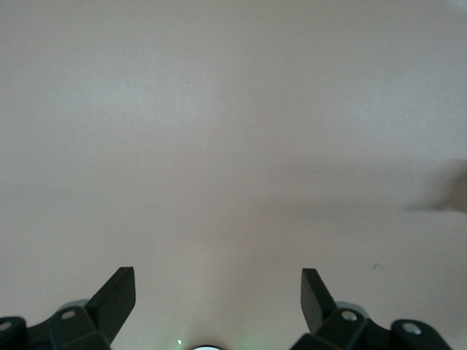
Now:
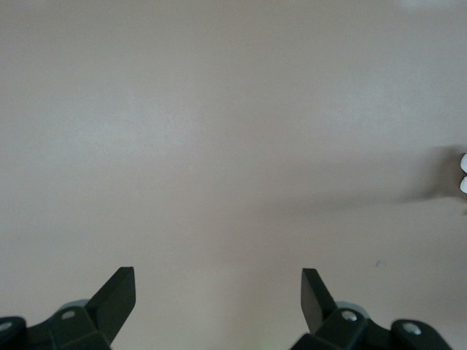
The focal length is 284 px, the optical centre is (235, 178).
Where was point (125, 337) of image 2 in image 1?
hidden
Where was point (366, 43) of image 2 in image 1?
[405, 39]
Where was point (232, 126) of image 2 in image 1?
[251, 106]
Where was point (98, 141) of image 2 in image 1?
[114, 102]
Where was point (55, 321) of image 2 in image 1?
on the gripper
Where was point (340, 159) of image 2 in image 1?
[356, 156]
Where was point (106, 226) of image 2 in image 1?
[110, 189]
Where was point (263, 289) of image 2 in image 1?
[257, 274]
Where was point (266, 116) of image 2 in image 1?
[288, 101]
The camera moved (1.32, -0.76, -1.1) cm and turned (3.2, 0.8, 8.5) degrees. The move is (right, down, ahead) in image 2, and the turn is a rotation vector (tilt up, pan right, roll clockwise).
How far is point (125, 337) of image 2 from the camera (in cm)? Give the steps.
Match in image 1: hidden, so can't triangulate
Estimated depth ≈ 68.1 cm
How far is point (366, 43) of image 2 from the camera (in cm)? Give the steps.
Match in image 1: (405, 39)
Lens distortion: small
Corrected for the turn = (405, 39) rotated by (-3.2, -0.8, -8.5) degrees = (375, 37)
Shift in x = 375 - 366 = 9 px, too small to triangulate
Estimated depth ≈ 60.9 cm
